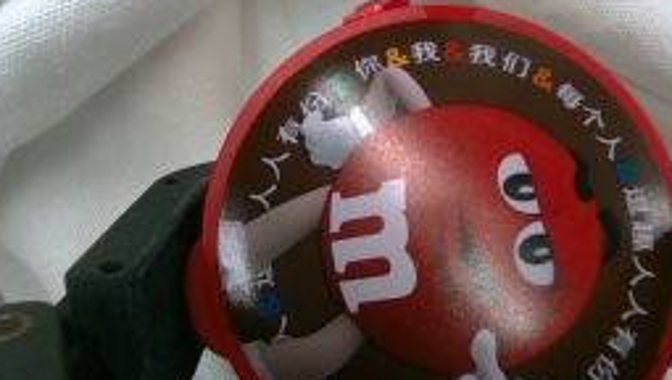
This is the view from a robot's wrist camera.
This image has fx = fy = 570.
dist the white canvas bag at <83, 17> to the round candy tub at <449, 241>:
7 cm
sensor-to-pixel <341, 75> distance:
8 cm
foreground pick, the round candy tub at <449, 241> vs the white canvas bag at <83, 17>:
the round candy tub
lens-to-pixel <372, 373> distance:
7 cm
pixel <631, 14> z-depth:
11 cm
